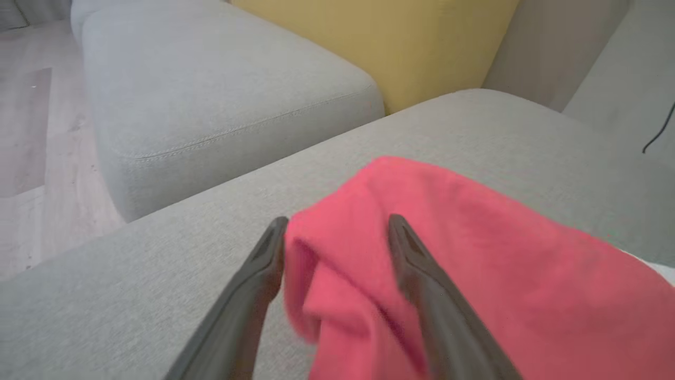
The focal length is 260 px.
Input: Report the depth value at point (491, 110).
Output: around 43.9 cm
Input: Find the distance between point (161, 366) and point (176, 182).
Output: around 31.4 cm
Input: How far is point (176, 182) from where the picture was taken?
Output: around 40.3 cm
